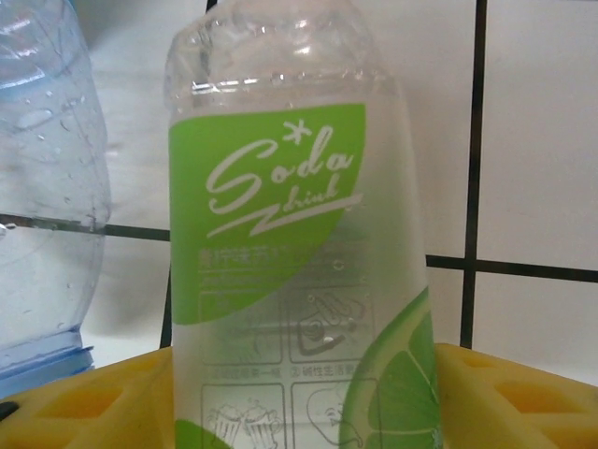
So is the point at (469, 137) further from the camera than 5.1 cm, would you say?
Yep.

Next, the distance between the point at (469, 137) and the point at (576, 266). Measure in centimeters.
Looks like 5.5 cm.

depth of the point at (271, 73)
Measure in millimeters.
74 mm from the camera.

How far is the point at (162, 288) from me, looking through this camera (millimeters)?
Depth: 127 mm.

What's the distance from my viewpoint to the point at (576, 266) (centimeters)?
Maybe 12.0 cm.

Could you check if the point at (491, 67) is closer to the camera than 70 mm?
Nope.

